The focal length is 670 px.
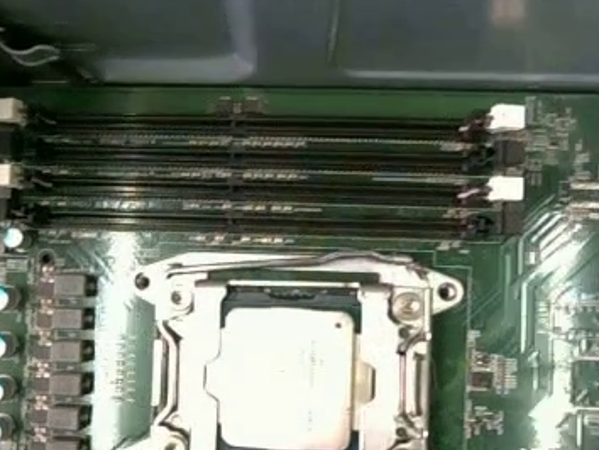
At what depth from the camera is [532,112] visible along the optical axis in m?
0.216

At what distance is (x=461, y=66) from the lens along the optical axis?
20.4 cm

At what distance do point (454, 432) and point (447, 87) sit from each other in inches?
4.16

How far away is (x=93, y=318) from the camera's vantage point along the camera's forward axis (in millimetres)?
206

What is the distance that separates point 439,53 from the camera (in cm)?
19.4

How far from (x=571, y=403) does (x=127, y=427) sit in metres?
0.135

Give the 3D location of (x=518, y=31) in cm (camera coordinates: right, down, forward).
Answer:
(5.6, -4.9, 18.1)

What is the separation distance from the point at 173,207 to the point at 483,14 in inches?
4.06

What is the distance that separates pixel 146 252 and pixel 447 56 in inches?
4.19

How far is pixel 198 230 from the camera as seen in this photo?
0.687ft

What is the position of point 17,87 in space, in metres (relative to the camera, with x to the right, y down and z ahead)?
(-0.092, -0.045, 0.216)

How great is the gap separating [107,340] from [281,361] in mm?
56

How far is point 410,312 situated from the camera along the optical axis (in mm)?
202

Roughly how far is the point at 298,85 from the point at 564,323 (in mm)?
110

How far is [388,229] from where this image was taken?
208mm

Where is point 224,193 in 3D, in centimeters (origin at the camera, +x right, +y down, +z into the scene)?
(-2.4, -1.0, 20.9)

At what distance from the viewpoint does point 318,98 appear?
21.5cm

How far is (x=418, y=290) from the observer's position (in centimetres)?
20.4
